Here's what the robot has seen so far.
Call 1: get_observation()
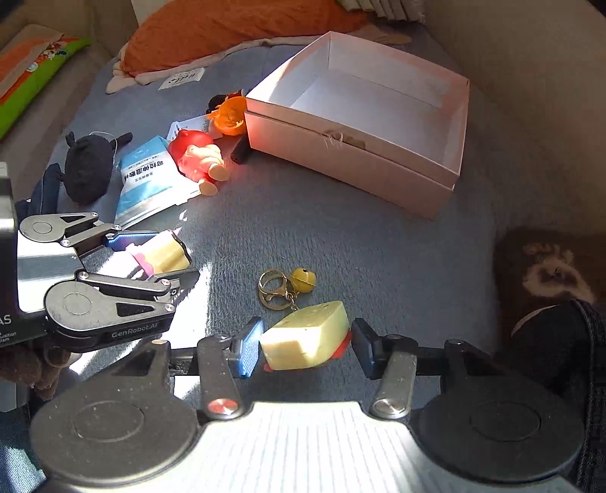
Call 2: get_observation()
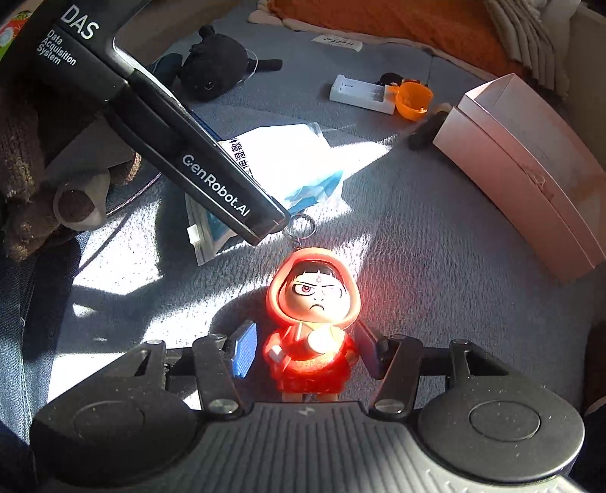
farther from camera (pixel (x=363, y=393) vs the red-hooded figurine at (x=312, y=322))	pixel (x=363, y=393)
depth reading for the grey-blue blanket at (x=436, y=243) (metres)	0.204
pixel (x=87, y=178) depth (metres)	0.106
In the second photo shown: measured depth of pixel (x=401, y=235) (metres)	0.207
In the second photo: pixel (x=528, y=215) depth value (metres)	0.194
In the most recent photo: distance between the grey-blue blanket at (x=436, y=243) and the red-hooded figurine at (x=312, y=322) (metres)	0.134
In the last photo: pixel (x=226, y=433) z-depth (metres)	0.050
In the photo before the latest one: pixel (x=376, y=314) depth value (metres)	0.208
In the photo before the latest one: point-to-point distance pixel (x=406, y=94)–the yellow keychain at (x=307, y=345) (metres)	0.365
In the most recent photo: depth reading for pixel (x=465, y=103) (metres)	0.191
